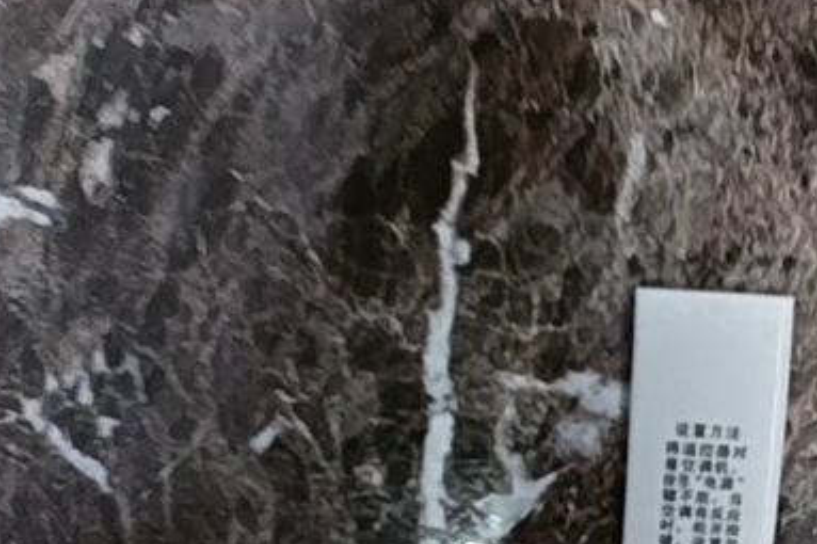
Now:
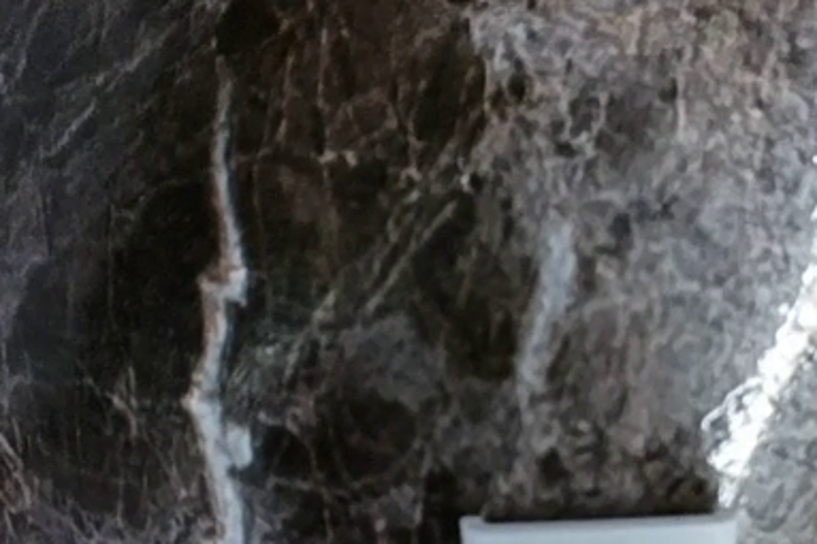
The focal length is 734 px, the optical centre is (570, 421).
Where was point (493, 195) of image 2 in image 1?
[604, 122]
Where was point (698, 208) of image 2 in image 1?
[707, 127]
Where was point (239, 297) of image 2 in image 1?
[473, 171]
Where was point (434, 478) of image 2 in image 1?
[568, 271]
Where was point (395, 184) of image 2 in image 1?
[556, 117]
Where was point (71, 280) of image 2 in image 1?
[379, 162]
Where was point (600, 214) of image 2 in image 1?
[658, 131]
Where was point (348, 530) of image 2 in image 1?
[517, 302]
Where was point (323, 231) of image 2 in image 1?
[520, 139]
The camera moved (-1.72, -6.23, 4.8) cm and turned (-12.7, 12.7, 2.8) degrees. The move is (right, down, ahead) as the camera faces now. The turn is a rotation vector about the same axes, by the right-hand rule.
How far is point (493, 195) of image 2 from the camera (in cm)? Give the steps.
Same point in image 1: (604, 122)
Lens distortion: too large to triangulate
Estimated depth: about 6.5 cm
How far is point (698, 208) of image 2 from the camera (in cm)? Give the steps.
Same point in image 1: (707, 127)
Lens distortion: too large to triangulate
Estimated depth: about 6.7 cm
